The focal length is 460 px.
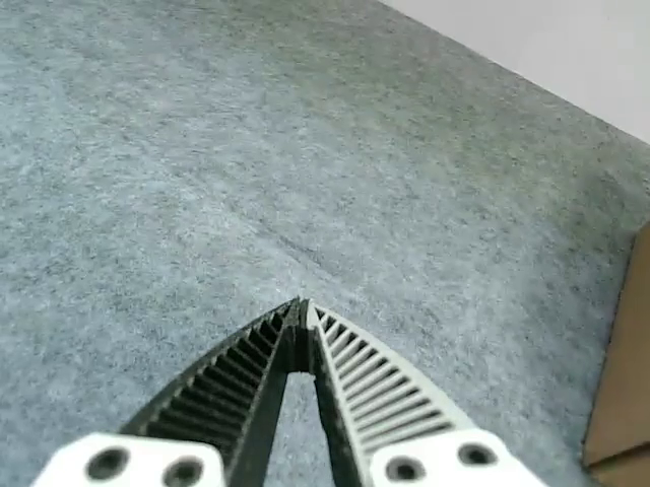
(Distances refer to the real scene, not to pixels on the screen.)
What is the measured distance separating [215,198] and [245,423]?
164 mm

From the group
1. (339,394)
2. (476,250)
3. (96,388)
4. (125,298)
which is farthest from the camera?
(476,250)

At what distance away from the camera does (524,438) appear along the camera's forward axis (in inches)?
7.48

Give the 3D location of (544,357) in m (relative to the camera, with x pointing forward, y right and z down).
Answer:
(0.217, 0.104, 0.054)

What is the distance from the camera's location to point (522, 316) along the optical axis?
0.229 meters

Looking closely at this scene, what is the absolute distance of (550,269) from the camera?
254mm

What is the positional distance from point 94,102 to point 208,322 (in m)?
0.153

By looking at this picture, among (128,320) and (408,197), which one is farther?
(408,197)

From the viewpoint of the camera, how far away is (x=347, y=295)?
21.4cm

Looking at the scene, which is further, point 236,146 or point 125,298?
point 236,146

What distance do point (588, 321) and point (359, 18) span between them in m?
0.291

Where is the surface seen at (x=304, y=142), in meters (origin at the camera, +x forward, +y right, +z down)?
(0.275, -0.012, -0.061)

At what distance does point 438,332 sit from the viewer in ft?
0.699

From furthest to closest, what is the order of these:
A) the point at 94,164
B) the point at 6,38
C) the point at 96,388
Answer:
1. the point at 6,38
2. the point at 94,164
3. the point at 96,388

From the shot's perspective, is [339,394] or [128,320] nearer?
[339,394]

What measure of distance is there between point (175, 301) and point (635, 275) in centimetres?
23.8

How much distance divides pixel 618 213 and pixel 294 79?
9.09 inches

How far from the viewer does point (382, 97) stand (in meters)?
0.321

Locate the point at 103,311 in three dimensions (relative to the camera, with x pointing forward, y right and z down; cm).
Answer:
(18.4, -8.9, 2.7)

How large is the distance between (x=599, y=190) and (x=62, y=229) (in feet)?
1.056

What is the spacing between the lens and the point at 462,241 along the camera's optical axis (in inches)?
9.94

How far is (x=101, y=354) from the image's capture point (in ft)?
0.571

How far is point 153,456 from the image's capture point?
0.237 feet
